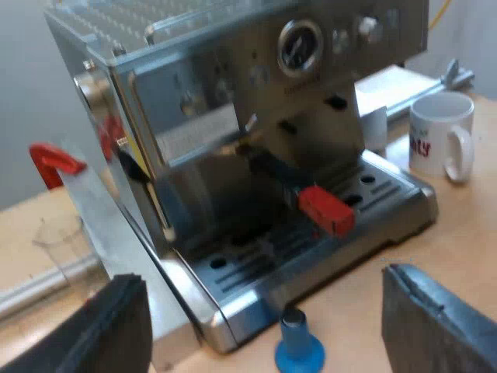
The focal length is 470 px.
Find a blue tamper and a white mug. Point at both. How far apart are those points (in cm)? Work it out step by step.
Blue tamper: pixel (299, 350), depth ≈ 44.8 cm
White mug: pixel (443, 136), depth ≈ 62.8 cm
Difference across the image ≈ 30.6 cm
Depth difference = 62.8 - 44.8 = 18.0 cm
Straight-line distance = sqrt(difference across the image^2 + depth difference^2) = sqrt(30.6^2 + 18.0^2) = 35.5 cm
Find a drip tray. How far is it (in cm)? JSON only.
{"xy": [388, 194], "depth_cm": 57.2}
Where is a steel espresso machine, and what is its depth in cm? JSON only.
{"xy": [234, 93], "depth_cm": 38.2}
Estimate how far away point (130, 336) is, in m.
0.102
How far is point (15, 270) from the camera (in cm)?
67.4
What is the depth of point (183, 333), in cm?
48.7
